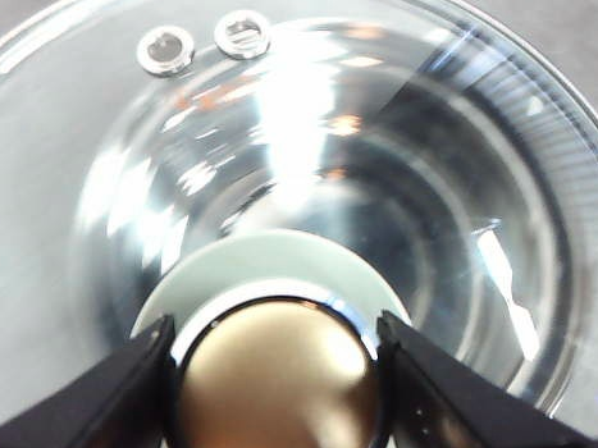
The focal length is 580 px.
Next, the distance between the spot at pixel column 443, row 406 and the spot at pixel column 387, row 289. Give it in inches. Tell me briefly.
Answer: approx 2.0 inches
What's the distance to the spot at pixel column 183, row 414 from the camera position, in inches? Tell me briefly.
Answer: Roughly 4.2 inches from the viewpoint.
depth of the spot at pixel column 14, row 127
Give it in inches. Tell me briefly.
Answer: Estimated at 16.9 inches.
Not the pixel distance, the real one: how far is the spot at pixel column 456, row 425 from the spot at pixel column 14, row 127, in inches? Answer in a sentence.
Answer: It's about 16.8 inches.
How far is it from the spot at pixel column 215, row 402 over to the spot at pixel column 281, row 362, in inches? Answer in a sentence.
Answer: It comes to 0.5 inches.
